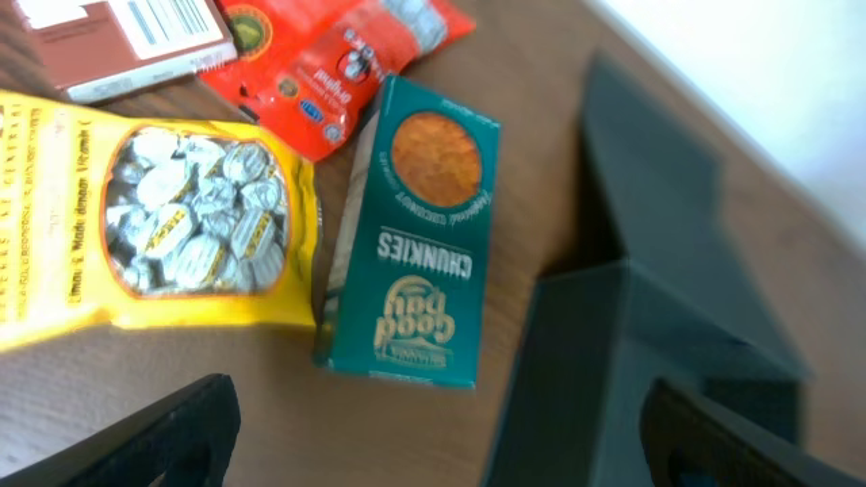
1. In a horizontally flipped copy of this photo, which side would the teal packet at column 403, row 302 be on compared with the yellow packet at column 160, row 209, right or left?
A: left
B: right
A
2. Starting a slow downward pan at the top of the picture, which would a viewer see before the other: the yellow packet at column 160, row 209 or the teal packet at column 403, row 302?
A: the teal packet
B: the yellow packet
B
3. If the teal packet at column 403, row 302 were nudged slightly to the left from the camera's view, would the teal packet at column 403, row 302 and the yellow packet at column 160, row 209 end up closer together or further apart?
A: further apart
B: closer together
B
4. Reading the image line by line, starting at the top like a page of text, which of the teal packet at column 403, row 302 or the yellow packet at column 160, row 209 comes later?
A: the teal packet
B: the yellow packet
A
